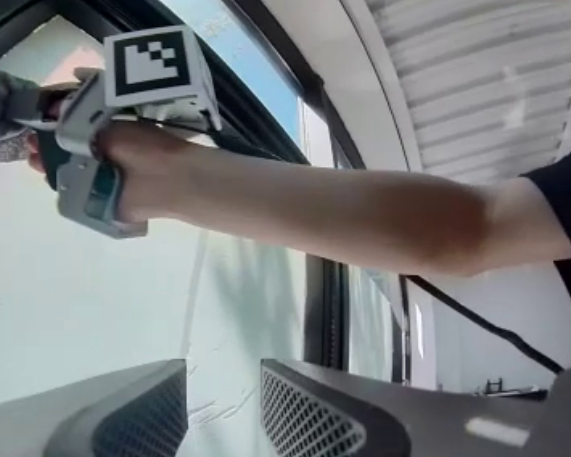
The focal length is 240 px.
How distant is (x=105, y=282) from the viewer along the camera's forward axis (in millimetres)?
240

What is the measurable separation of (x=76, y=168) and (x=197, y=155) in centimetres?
9.2

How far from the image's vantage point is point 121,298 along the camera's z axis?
0.253 meters

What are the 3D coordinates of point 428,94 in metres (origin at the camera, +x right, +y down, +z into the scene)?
(1.036, -0.923, 1.559)

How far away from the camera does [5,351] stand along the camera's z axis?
4.74 inches

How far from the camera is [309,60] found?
3.790 feet

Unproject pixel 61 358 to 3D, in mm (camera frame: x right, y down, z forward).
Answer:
(-235, 144, 170)

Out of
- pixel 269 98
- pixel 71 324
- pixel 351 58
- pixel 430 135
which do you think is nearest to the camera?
pixel 71 324

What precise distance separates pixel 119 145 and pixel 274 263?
47.9 centimetres

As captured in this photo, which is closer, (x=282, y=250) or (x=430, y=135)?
(x=282, y=250)

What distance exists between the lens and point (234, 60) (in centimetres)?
72.5

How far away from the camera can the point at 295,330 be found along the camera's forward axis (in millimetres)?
608

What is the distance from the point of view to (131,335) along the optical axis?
0.251m

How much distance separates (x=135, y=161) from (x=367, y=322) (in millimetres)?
1450

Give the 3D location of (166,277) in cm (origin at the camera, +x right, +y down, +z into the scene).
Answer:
(-17.2, 7.3, 32.1)

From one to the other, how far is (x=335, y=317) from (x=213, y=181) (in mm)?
573

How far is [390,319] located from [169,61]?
2.326 meters

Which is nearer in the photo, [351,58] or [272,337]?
[272,337]

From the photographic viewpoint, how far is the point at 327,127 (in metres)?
1.035

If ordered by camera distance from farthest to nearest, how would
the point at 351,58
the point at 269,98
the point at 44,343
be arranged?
the point at 351,58
the point at 269,98
the point at 44,343

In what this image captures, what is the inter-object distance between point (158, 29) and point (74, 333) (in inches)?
12.31

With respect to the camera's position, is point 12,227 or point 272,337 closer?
point 12,227

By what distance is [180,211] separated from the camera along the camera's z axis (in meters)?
0.169
